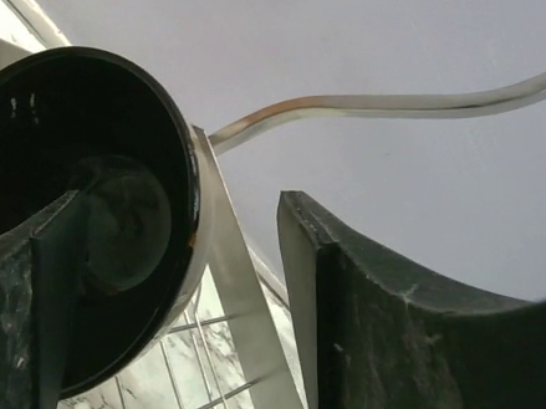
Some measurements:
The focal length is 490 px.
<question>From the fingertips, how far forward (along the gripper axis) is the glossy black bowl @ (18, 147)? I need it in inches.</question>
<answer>Roughly 1.4 inches ahead of the tips.</answer>
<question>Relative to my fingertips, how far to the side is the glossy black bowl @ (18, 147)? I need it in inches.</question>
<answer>2.5 inches left to line up with the glossy black bowl @ (18, 147).</answer>
